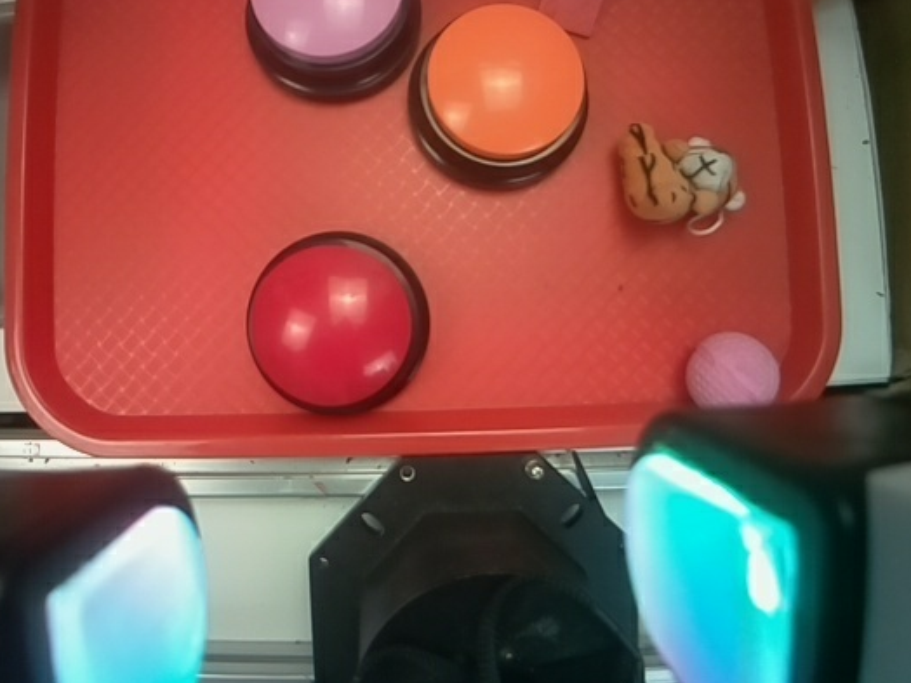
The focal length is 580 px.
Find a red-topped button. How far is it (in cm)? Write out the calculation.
Pixel: (334, 322)
Endpoints: (247, 324), (428, 324)
Size in pixels = 428 − 247 = 181 px
True size ≈ 8.2 cm
Depth = focal length × true size / size in pixels = 580 × 8.2 / 181 = 26.3 cm
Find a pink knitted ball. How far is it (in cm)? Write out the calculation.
Pixel: (732, 371)
Endpoints: (685, 370), (779, 370)
Size in pixels = 779 − 685 = 94 px
True size ≈ 4.1 cm
Depth = focal length × true size / size in pixels = 580 × 4.1 / 94 = 25.3 cm
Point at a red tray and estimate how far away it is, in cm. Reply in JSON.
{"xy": [138, 221], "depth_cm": 28.3}
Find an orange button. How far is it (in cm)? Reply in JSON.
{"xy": [506, 87], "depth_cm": 25.6}
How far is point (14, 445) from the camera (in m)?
0.280
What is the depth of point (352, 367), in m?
0.253
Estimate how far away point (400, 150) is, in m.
0.288
